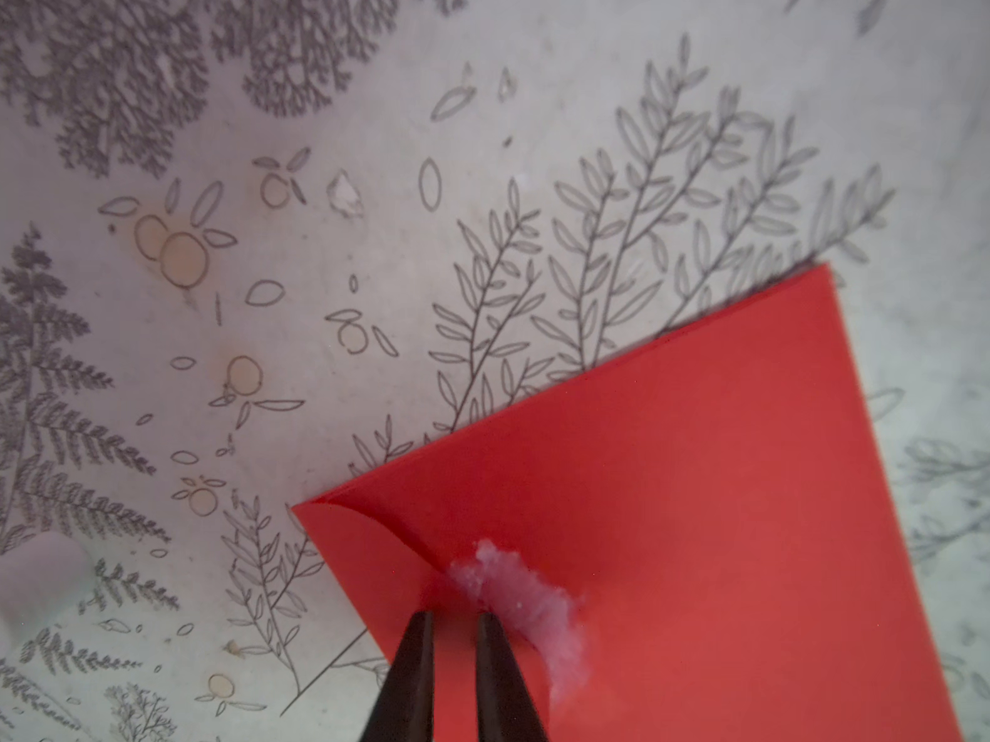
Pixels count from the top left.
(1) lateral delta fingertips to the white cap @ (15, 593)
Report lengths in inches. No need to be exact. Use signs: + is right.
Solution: -4
